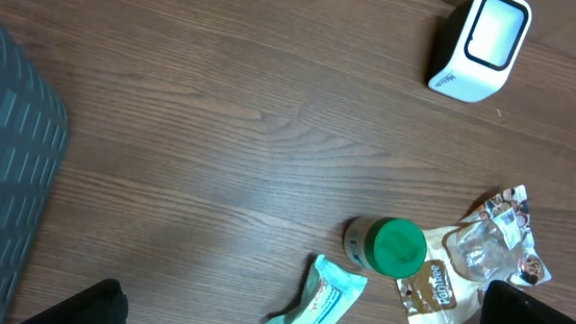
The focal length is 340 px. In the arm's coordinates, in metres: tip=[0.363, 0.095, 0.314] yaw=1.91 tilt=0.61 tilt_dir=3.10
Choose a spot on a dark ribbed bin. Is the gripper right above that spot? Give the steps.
Dark ribbed bin: pixel (13, 133)
Spot straight below the gripper: (221, 234)
Offset right in the image ≈ -0.164 m
Offset up in the image ≈ 0.081 m
Image right, in the arm's axes = (cos(yaw), sin(yaw)) = (cos(1.91), sin(1.91)) = (-0.333, 0.943)
Image up, in the arm's axes = (-sin(yaw), cos(yaw)) = (-0.943, -0.333)
Move = offset right × image right + offset up × image up = -0.164 × (-0.333, 0.943) + 0.081 × (-0.943, -0.333) = (-0.022, -0.182) m
New position = tip + move = (0.363, 0.095) + (-0.022, -0.182) = (0.341, -0.087) m
Length of the move = √((-0.022)² + (-0.182)²) = 0.183 m
Lined up (within 0.02 m)? 0.183 ≥ 0.02, so no
